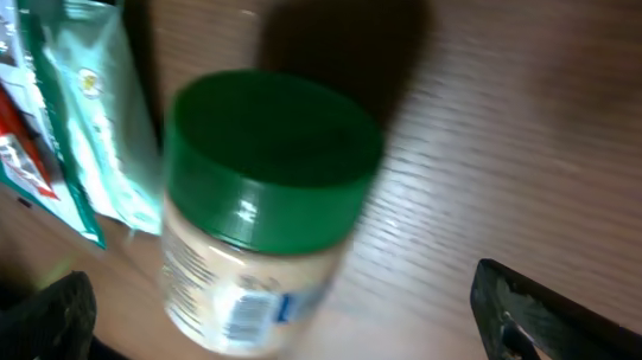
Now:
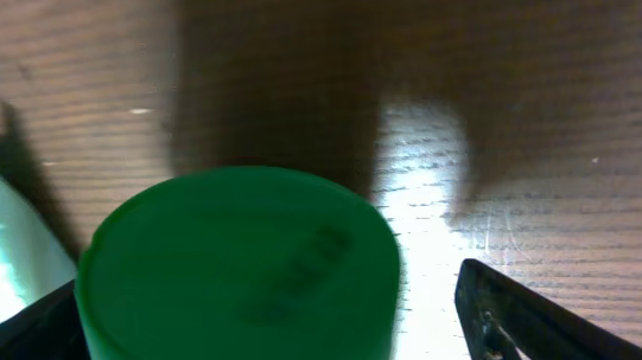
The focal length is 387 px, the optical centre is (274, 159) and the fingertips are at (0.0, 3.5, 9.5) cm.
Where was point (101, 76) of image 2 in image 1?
out of view
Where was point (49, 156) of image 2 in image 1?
[163, 25]
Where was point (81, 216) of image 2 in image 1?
[169, 80]
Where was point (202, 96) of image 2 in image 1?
[299, 18]
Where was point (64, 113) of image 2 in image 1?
out of view
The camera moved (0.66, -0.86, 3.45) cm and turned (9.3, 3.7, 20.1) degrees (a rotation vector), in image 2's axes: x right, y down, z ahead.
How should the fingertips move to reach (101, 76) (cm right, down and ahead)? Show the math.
Same point in image 1: out of view, so can't triangulate
Depth ≈ 11.0 cm
Right of the camera = (x - centre x) * depth / focal length = (101 - 274) * 11.0 / 387 = -4.9 cm
Down from the camera = (y - centre y) * depth / focal length = (76 - 159) * 11.0 / 387 = -2.4 cm
Offset = (right, down, depth) - fingertips = (-4.9, -2.4, 11.0) - (0.0, 3.5, 9.5) = (-4.9, -5.9, 1.5) cm
Is that point where the fingertips would close? no
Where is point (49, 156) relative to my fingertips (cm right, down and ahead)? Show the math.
Same point in image 1: (163, 25)
Lens distortion: small
With the camera's turn undone = (163, 25) rotated by (-9.3, -3.7, -20.1) degrees = (112, 138)
Parallax in x = 112 - 49 = 63 px
Pixels from centre = 112 - 274 = -162 px
Depth = (focal length * move right - pixels from centre * move ahead) / parallax = (387 * 0.66 - (-162) * 3.45) / 63 = (255.42 - (-558.9)) / 63 = 814.32 / 63 = 12.9 cm
Right of the camera = (x - centre x) * depth / focal length = (49 - 274) * 12.9 / 387 = -7.5 cm
Down from the camera = (y - centre y) * depth / focal length = (156 - 159) * 12.9 / 387 = -0.1 cm
Offset = (right, down, depth) - fingertips = (-7.5, -0.1, 12.9) - (0.0, 3.5, 9.5) = (-7.5, -3.6, 3.4) cm
Is that point where the fingertips would close? no
